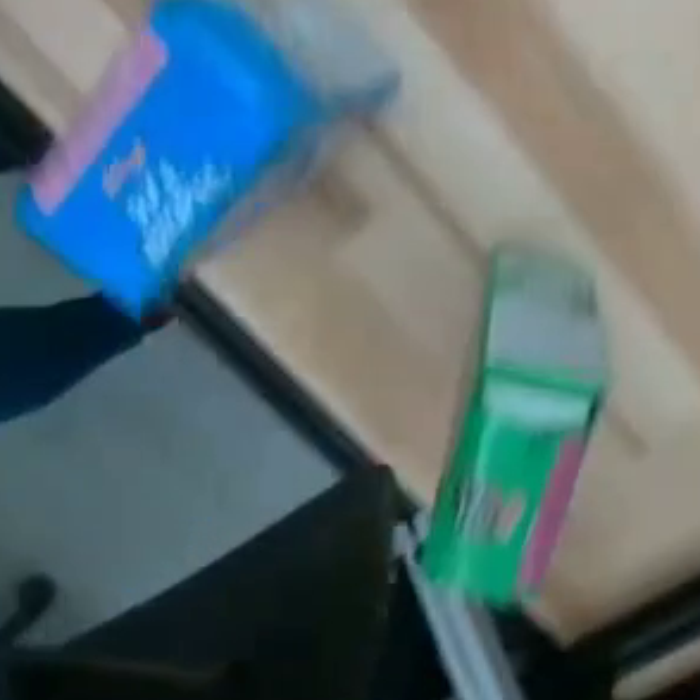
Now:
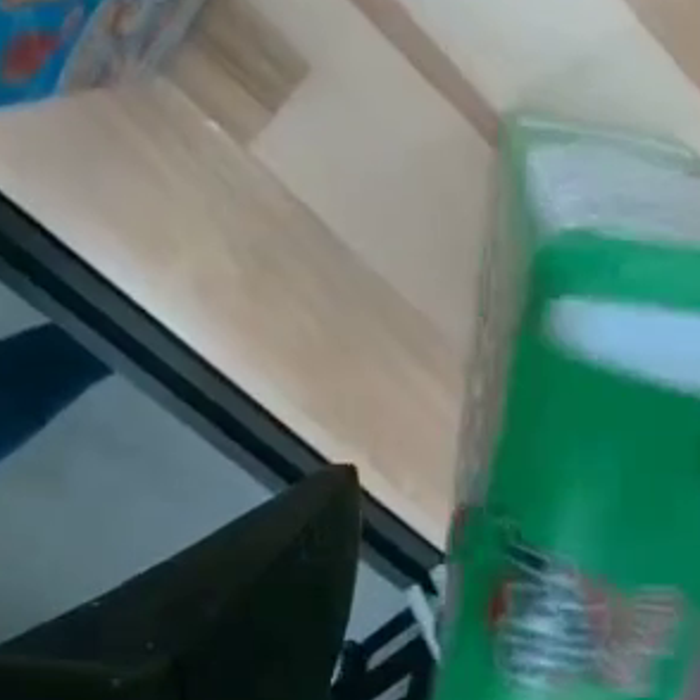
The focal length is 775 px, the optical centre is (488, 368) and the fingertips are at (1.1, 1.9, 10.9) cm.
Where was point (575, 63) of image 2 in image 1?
[525, 222]
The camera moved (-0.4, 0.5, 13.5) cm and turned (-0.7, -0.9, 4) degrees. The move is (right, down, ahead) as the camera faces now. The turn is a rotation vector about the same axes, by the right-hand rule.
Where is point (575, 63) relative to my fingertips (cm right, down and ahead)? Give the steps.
In image 1: (525, 222)
Lens distortion: small
Without the rotation = (525, 222) rotated by (0.7, 0.9, -4) degrees = (527, 209)
Parallax in y = 209 - 63 = 146 px
Pixels from centre = 209 - 368 = -159 px
Depth = (focal length * move down - pixels from centre * move ahead) / parallax = (775 * 0.5 - (-159) * 13.5) / 146 = (387.5 - (-2146.5)) / 146 = 2534 / 146 = 17.4 cm
Right of the camera = (x - centre x) * depth / focal length = (575 - 488) * 17.4 / 775 = 2.0 cm
Down from the camera = (y - centre y) * depth / focal length = (63 - 368) * 17.4 / 775 = -6.8 cm
Offset = (right, down, depth) - fingertips = (2.0, -6.8, 17.4) - (1.1, 1.9, 10.9) = (0.9, -8.7, 6.5) cm
Would the fingertips close on that exact spot? no
